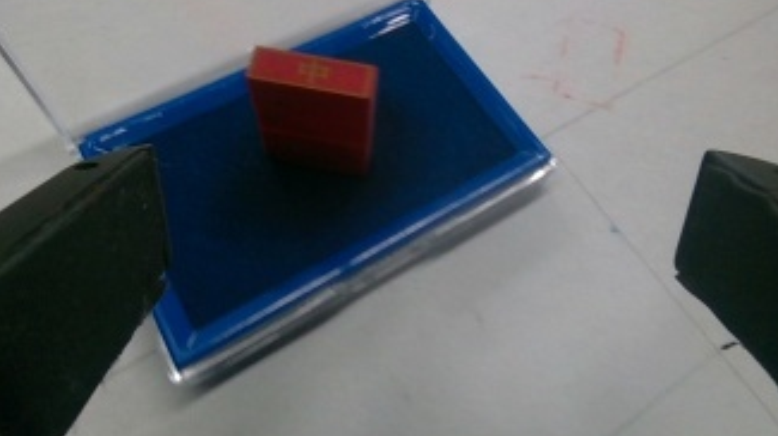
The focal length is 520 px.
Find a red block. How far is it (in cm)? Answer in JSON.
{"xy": [312, 109], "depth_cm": 14.7}
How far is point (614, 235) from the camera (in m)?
0.181
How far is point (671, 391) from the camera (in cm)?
16.0
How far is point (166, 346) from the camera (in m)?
0.142
